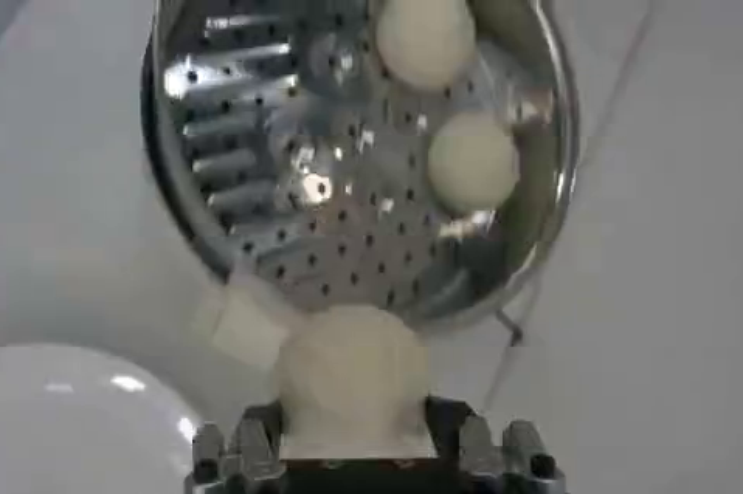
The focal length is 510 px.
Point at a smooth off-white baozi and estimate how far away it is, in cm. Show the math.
Pixel: (427, 34)
Opposite edges: (377, 45), (475, 45)
Size in the image = 475 - 377 = 98 px
True size ≈ 7.1 cm
Depth = focal length × true size / size in the image = 510 × 7.1 / 98 = 36.9 cm
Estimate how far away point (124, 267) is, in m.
0.45
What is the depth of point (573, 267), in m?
0.60
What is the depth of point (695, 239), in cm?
57.9
